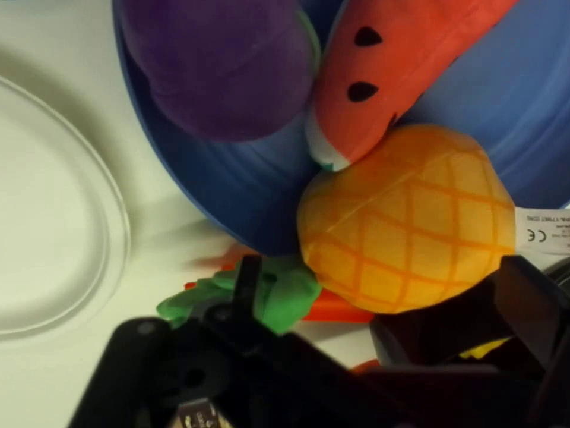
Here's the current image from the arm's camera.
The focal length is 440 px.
Q1. Give me the depth of the pineapple at pixel (407,220). Tell me briefly.
A1. Close to 18.7cm.

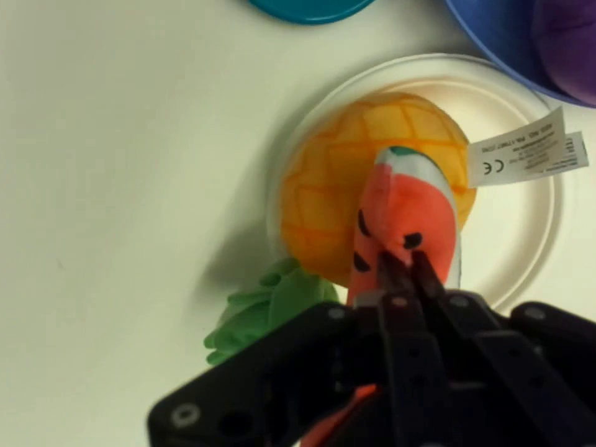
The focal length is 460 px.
Q2. Give me the depth of the white plate at pixel (528,261). Tell me briefly.
A2. Close to 28.7cm.

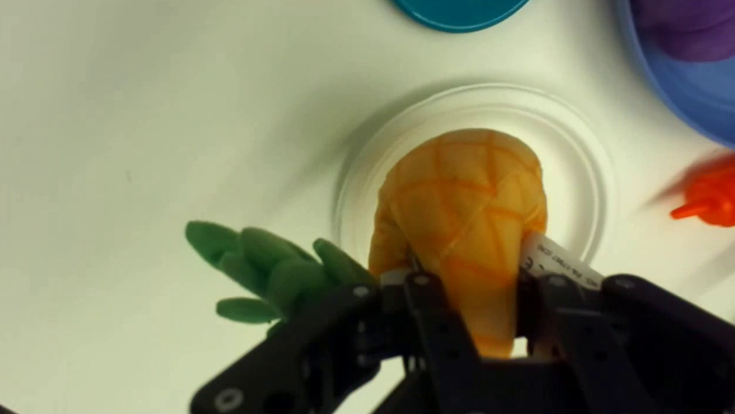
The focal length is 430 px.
Q3. Give me the depth of pixel (349,194). Tell me briefly.
A3. Close to 26.1cm.

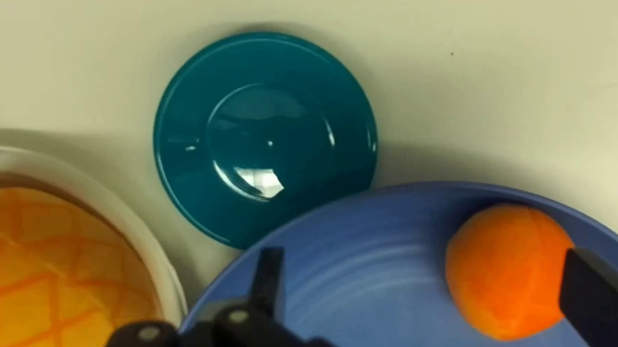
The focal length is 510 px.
Q4. Give me the depth of pixel (296,186). Tell me briefly.
A4. Close to 24.1cm.

